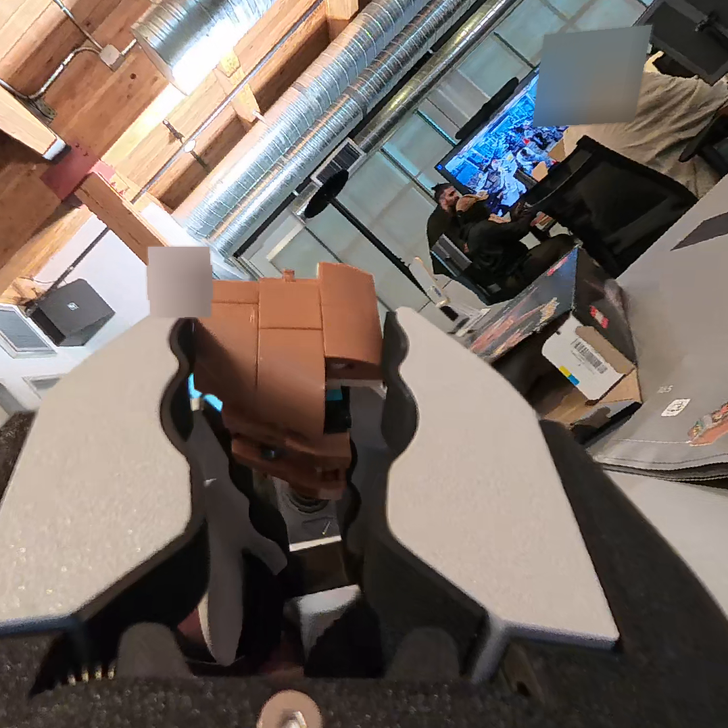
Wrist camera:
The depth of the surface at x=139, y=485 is 0.075 m.
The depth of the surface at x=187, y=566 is 0.070 m.
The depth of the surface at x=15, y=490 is 0.071 m.
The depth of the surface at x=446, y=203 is 4.125 m.
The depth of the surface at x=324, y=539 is 0.276 m.
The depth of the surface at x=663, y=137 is 2.175 m.
